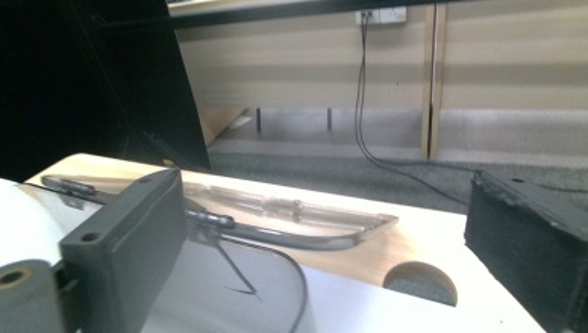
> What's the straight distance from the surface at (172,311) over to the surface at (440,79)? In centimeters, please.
122.5 centimeters.
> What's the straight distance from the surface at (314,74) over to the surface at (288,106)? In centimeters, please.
21.1 centimeters.
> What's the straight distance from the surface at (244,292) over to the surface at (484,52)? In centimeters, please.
119.2 centimeters.
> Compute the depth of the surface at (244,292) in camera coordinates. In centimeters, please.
22.6 centimeters.
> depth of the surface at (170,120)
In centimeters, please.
136.4 centimeters.
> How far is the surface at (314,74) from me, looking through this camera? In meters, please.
1.365 meters.
